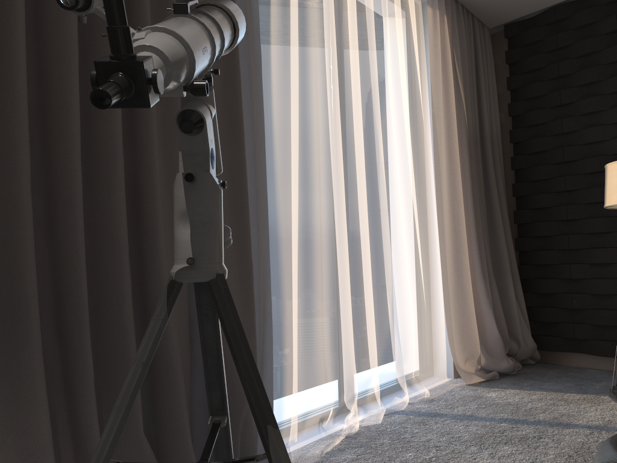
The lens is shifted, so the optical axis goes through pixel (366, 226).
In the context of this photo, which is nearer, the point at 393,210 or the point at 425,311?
the point at 393,210

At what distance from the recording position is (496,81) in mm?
4096

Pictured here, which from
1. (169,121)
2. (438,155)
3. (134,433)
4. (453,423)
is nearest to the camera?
(134,433)

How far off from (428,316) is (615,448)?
6.11 feet

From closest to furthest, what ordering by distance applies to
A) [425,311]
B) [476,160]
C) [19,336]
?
[19,336], [425,311], [476,160]

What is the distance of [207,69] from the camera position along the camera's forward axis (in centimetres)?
95

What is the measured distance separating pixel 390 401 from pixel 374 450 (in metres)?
0.57

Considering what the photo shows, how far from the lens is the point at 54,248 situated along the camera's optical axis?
4.38 ft

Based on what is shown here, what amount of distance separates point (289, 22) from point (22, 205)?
1.33 m

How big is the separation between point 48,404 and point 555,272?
3144 millimetres

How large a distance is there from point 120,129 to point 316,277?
3.39 feet

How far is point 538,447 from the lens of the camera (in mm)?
2108

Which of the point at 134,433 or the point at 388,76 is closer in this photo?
the point at 134,433

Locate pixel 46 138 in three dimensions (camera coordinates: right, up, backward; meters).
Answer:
(-0.82, 0.22, -1.36)

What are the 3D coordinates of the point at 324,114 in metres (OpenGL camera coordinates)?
(-0.19, 0.50, -2.37)

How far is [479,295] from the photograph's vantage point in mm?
3306

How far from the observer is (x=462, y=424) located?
244 centimetres

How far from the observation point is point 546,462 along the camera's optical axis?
196 centimetres

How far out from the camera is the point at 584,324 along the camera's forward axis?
11.5 feet

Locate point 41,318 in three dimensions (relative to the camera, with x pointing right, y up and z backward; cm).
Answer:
(-83, -23, -134)

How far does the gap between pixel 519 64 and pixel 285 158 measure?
2.46 m

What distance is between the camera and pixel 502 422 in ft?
7.99

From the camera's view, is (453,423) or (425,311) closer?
(453,423)
